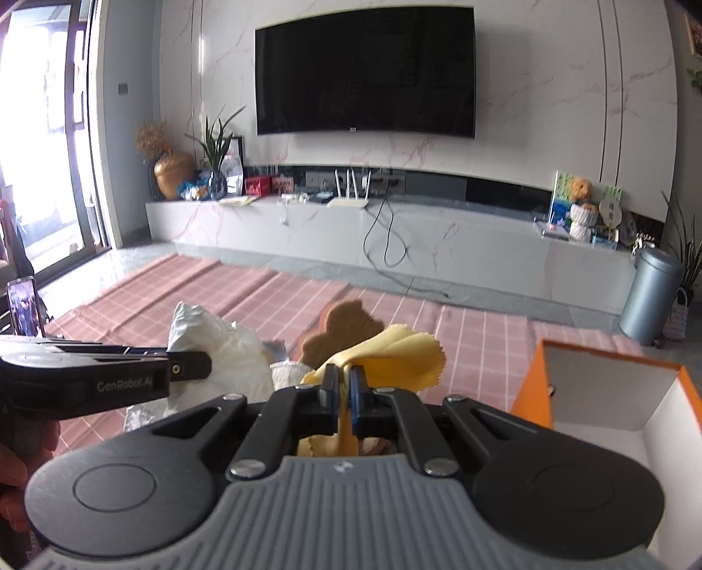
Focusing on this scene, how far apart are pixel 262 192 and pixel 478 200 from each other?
4.168ft

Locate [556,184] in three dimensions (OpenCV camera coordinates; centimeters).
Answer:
(103.6, -55.0, 131.5)

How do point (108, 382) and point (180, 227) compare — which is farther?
point (180, 227)

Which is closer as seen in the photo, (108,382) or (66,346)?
(108,382)

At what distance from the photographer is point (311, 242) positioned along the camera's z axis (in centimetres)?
173.6

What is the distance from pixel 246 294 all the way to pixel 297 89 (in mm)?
1433

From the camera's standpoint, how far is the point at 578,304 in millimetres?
1310

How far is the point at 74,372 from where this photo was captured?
83mm

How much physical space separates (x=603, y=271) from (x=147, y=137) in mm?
2915

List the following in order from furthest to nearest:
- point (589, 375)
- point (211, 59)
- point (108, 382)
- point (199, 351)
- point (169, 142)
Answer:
point (169, 142) → point (211, 59) → point (589, 375) → point (199, 351) → point (108, 382)

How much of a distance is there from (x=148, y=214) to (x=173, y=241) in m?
0.356

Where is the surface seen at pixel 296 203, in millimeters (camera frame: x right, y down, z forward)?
(-264, -491, 1687)

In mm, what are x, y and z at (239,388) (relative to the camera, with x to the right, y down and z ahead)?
(-63, 55, 182)

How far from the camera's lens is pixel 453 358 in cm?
44.4

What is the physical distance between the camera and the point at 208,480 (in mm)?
50

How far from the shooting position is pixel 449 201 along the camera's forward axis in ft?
5.306

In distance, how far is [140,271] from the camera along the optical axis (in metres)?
0.731

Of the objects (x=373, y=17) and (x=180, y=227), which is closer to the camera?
(x=373, y=17)

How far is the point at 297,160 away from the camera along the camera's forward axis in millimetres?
1830

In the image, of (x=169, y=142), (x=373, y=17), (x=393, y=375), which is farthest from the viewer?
(x=169, y=142)

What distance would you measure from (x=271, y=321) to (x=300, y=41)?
1.638 m

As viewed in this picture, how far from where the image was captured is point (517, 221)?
146.0 centimetres

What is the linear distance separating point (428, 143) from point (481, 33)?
0.683m
